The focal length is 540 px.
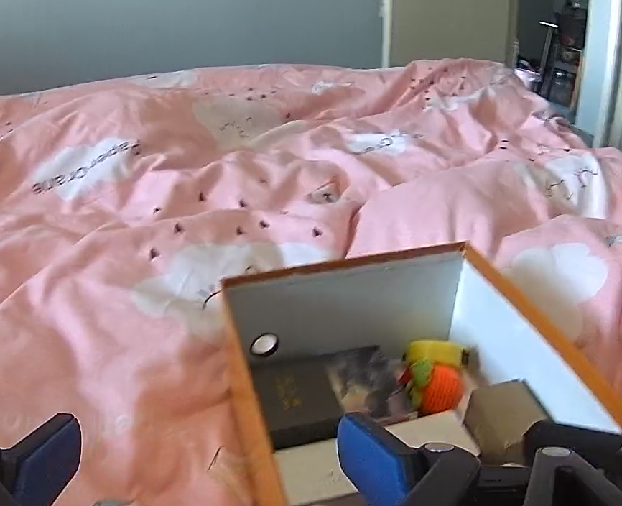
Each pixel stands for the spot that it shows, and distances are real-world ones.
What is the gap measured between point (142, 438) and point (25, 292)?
19.6cm

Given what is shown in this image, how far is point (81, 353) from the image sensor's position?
0.39 metres

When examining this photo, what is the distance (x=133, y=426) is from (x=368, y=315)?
0.20m

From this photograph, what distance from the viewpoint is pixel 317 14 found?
200.4cm

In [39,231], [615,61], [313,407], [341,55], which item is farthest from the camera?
[341,55]

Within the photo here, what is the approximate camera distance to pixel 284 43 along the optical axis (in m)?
2.02

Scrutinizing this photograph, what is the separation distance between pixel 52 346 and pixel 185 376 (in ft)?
0.37

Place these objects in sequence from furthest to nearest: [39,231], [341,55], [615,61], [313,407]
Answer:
[341,55] → [615,61] → [39,231] → [313,407]

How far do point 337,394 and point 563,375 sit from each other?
167mm

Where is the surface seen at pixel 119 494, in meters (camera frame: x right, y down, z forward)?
(-0.118, 0.155, 0.297)

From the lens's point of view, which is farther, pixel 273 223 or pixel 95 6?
pixel 95 6

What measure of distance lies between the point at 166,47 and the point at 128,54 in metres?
0.14

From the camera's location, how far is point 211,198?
25.77 inches

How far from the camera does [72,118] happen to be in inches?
28.91

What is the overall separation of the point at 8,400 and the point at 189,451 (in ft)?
0.46

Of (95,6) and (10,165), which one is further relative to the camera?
(95,6)

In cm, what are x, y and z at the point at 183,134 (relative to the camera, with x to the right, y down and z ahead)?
(-20.2, -19.5, 82.8)

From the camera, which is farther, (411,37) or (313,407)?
(411,37)

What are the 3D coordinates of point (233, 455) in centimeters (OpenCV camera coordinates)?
(-5.2, 14.2, 35.1)

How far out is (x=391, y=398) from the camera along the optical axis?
39.8 centimetres

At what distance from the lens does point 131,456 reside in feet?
1.07

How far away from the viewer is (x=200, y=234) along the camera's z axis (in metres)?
0.56

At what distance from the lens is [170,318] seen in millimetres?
446
